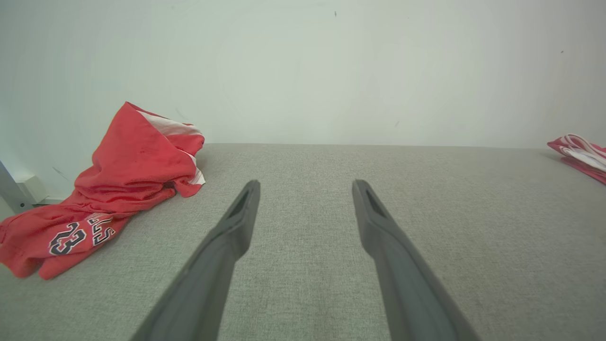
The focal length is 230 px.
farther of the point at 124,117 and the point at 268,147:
point at 268,147
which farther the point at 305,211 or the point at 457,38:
point at 457,38
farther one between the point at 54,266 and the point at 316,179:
point at 316,179
